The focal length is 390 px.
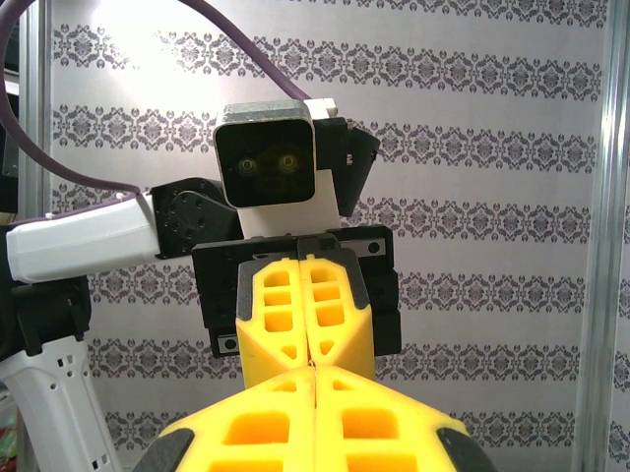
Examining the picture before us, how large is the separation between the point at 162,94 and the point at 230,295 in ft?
1.950

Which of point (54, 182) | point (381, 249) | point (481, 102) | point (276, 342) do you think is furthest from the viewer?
point (481, 102)

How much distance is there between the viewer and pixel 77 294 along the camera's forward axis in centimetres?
38.0

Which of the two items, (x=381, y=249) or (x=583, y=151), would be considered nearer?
(x=381, y=249)

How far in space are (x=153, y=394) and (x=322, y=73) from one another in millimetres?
649

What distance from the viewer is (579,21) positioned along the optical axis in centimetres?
71.7

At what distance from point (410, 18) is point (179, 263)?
1.976 feet

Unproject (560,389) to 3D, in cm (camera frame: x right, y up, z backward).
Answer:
(48.4, -29.6, -75.5)

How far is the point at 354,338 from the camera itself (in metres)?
0.133

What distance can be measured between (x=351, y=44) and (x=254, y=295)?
0.655m

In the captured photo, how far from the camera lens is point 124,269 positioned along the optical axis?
0.672 metres

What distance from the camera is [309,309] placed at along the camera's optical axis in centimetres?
14.5

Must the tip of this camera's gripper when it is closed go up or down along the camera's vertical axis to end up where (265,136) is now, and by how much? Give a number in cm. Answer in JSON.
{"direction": "up", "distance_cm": 7.9}

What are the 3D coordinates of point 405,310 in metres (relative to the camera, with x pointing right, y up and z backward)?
(0.167, -0.131, -0.721)

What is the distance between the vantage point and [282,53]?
67.7 centimetres

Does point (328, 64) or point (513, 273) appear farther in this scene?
point (513, 273)

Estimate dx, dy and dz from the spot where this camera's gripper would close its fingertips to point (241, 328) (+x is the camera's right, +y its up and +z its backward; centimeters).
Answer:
(-2.7, 0.4, -4.5)

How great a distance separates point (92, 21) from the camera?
2.140ft

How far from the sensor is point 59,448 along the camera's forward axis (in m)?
0.359

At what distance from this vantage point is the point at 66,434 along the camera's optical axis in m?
0.362

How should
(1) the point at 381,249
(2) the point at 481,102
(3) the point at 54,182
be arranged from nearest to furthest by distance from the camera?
(1) the point at 381,249
(3) the point at 54,182
(2) the point at 481,102

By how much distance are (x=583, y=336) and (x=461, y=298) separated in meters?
0.264

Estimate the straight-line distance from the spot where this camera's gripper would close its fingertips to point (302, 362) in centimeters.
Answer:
3.3

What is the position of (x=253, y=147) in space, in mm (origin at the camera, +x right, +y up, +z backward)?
(-26, 39, -163)

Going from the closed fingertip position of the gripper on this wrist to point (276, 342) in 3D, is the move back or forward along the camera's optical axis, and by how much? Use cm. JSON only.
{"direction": "forward", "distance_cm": 3.8}

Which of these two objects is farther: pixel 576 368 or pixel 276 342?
pixel 576 368

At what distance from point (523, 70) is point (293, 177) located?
28.67 inches
